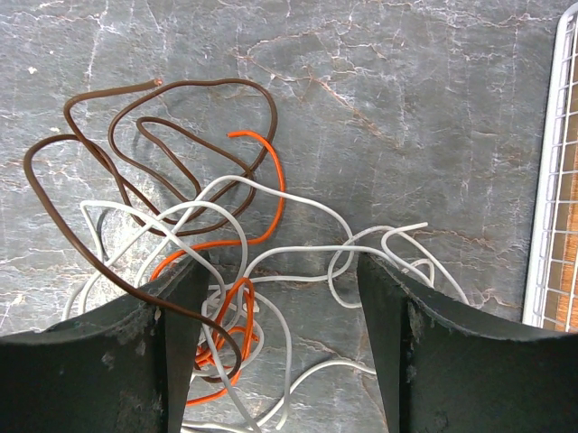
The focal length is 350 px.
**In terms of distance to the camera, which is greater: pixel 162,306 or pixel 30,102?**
Pixel 30,102

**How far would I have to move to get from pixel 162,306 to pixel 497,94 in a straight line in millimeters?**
167mm

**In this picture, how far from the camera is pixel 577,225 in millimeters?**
148mm

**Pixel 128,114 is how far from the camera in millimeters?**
149mm

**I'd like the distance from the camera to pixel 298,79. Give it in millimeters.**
154mm

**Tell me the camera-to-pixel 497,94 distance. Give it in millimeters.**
161mm

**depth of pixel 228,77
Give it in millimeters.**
151mm

